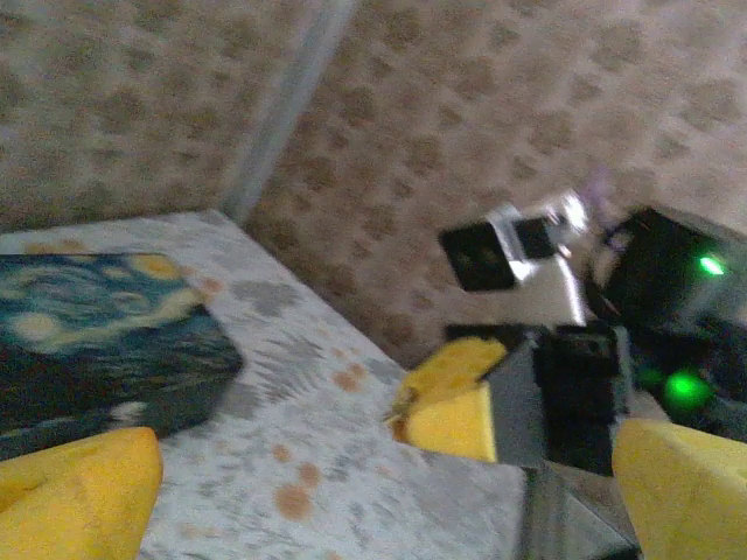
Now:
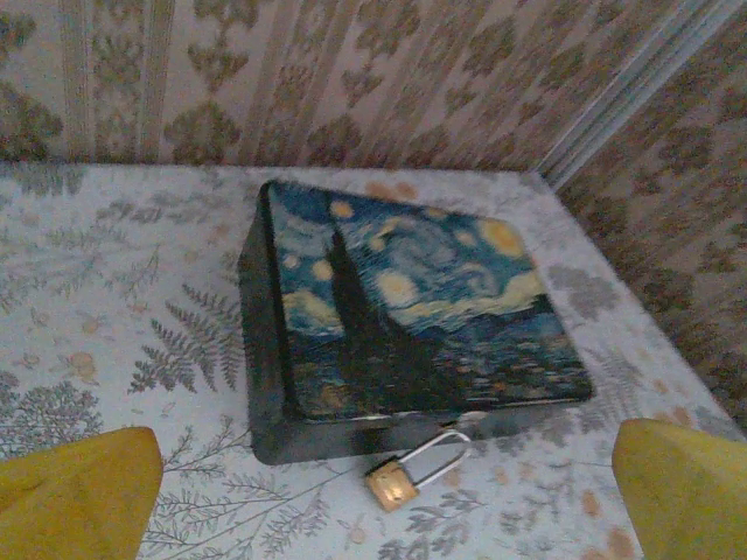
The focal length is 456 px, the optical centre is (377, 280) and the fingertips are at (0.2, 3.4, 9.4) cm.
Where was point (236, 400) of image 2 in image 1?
out of view
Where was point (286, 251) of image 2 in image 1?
out of view
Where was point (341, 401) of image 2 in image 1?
out of view
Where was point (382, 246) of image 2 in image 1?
[17, 295]
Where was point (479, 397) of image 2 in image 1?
[133, 392]
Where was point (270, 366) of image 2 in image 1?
out of view
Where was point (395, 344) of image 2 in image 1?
[35, 371]
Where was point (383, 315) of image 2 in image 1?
[19, 351]
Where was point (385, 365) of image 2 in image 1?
[25, 390]
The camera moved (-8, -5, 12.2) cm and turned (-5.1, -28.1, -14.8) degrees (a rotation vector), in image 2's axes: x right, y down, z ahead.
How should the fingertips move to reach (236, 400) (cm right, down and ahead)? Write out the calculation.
Same point in image 1: out of view, so can't triangulate
Estimated depth ≈ 30.9 cm
Right of the camera = (x - centre x) × depth / focal length = (236 - 377) × 30.9 / 456 = -9.6 cm
Down from the camera = (y - centre y) × depth / focal length = (400 - 280) × 30.9 / 456 = 8.1 cm
Offset = (right, down, depth) - fingertips = (-9.6, 8.1, 30.9) - (0.2, 3.4, 9.4) = (-9.8, 4.7, 21.5) cm
If I closed now, would that point be between the fingertips? no
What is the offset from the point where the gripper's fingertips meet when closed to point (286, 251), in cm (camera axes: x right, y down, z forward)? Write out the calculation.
Same point in image 1: out of view, so can't triangulate
Estimated depth ≈ 29.2 cm
Right of the camera = (x - centre x) × depth / focal length = (286 - 377) × 29.2 / 456 = -5.8 cm
Down from the camera = (y - centre y) × depth / focal length = (251 - 280) × 29.2 / 456 = -1.9 cm
Offset = (right, down, depth) - fingertips = (-5.8, -1.9, 29.2) - (0.2, 3.4, 9.4) = (-6.0, -5.3, 19.8) cm
If I closed now, would that point be between the fingertips? no
